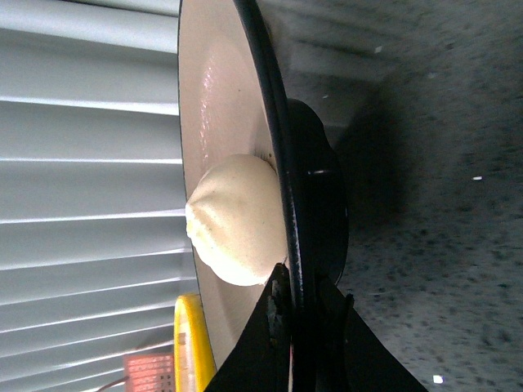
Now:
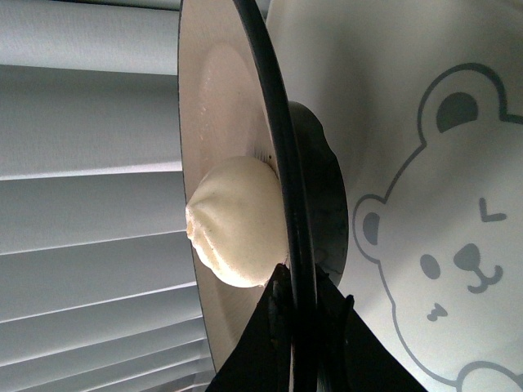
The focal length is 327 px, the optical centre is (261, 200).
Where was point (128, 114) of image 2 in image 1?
[131, 72]
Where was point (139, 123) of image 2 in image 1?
[136, 78]
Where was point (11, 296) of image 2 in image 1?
[41, 201]
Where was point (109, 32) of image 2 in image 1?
[125, 22]
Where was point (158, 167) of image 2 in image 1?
[146, 106]
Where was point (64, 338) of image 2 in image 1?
[70, 250]
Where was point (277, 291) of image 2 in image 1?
on the gripper
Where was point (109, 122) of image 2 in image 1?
[120, 76]
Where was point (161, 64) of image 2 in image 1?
[150, 41]
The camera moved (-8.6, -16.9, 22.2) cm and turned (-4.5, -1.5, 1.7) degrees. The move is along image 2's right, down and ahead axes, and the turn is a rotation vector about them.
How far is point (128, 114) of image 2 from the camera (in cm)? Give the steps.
In image 1: (131, 72)
Lens distortion: small
With the camera's turn undone = (131, 72) rotated by (4.5, 1.5, -1.7) degrees = (132, 47)
Parallax in y = 47 - 114 = -67 px
Pixels from centre = 47 - 200 = -153 px
Depth = (focal length * move down - pixels from centre * move ahead) / parallax = (327 * (-16.9) - (-153) * 22.2) / (-67) = (-5526.3 - (-3396.6)) / (-67) = -2129.7 / (-67) = 31.8 cm
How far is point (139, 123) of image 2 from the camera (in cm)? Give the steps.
In image 1: (136, 78)
Lens distortion: small
With the camera's turn undone = (136, 78) rotated by (4.5, 1.5, -1.7) degrees = (138, 53)
Parallax in y = 53 - 123 = -70 px
Pixels from centre = 53 - 200 = -147 px
Depth = (focal length * move down - pixels from centre * move ahead) / parallax = (327 * (-16.9) - (-147) * 22.2) / (-70) = (-5526.3 - (-3263.4)) / (-70) = -2262.9 / (-70) = 32.3 cm
